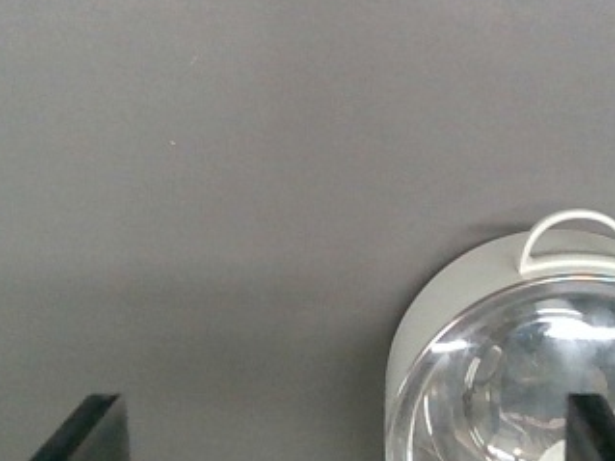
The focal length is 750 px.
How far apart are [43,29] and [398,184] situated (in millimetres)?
298

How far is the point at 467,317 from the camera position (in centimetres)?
45.9

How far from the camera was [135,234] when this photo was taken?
60.7 centimetres

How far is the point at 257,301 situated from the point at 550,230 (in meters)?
0.238

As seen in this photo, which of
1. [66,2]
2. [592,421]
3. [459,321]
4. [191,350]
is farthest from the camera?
[191,350]

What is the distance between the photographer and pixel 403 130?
0.561 m

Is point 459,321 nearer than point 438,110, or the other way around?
point 459,321

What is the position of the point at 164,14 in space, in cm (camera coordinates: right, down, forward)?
(-10.8, -16.5, 56.7)

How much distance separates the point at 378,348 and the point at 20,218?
0.992 feet

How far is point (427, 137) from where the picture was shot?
0.560m

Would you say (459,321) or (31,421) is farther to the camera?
(31,421)

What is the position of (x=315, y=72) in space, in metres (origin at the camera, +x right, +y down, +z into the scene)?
(0.006, -0.120, 0.561)

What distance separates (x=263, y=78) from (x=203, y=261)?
152 millimetres

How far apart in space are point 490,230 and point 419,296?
7.5 centimetres

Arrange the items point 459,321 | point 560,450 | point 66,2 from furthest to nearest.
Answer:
point 66,2, point 459,321, point 560,450

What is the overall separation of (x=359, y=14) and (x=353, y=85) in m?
0.054

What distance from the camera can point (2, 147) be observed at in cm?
60.7

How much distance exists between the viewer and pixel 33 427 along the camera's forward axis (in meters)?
0.654

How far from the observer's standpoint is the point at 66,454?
136 millimetres

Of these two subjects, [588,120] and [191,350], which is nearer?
[588,120]

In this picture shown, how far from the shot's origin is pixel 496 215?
56.5 cm

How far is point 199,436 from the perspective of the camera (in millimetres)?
637

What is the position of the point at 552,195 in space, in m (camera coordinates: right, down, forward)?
(0.187, -0.026, 0.556)
